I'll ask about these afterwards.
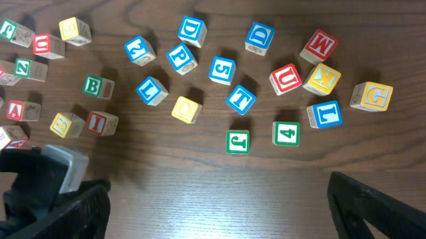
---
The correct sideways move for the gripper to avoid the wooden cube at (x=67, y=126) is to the right.
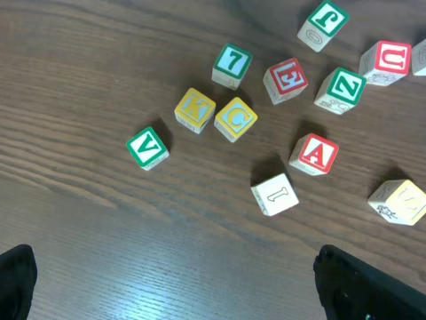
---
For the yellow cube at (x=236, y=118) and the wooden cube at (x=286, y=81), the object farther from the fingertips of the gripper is the wooden cube.
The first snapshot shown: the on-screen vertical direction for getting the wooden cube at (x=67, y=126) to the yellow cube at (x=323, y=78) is up
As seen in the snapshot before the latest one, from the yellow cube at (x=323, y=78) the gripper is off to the left.
